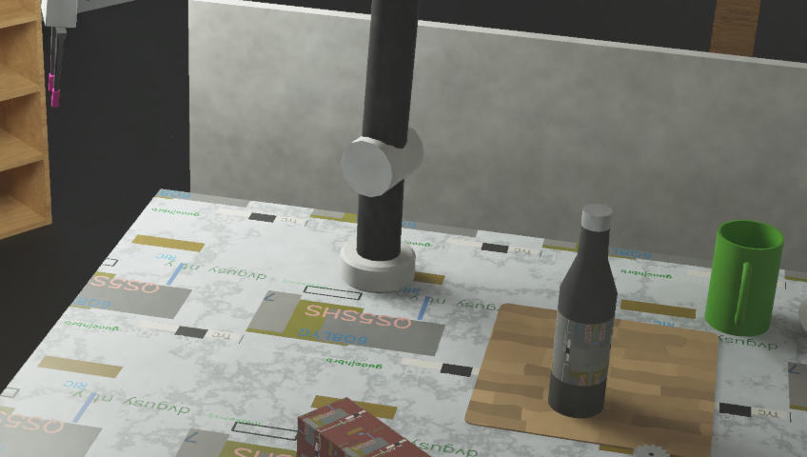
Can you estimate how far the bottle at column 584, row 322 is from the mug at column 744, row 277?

0.26 m

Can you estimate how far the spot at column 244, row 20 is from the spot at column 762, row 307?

0.81 m

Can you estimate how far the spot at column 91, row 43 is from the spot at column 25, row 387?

2.83 m

